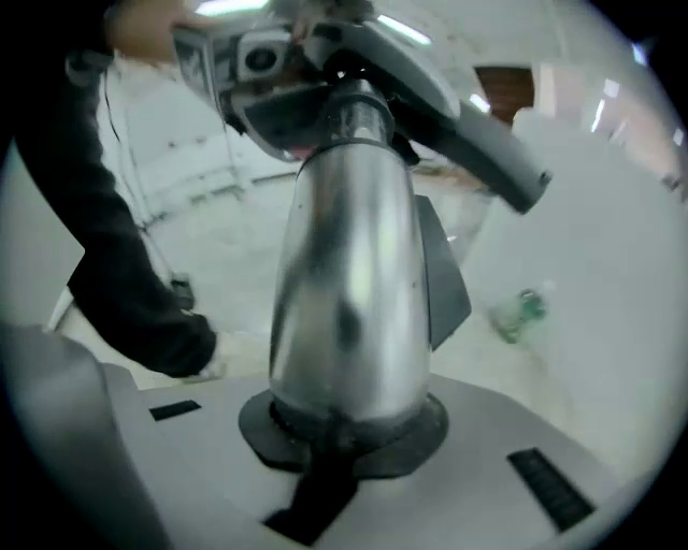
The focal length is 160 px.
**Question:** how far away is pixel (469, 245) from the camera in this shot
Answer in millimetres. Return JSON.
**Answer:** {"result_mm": 772}

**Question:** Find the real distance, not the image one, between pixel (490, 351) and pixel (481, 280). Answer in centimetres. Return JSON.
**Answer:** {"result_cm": 24.5}

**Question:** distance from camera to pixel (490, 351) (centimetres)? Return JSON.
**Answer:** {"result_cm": 33.7}

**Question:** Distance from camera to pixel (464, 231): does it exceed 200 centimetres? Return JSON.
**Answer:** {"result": false}

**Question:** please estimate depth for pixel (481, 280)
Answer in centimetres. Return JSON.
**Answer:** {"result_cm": 47.3}

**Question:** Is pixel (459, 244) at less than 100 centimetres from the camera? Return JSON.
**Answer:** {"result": true}

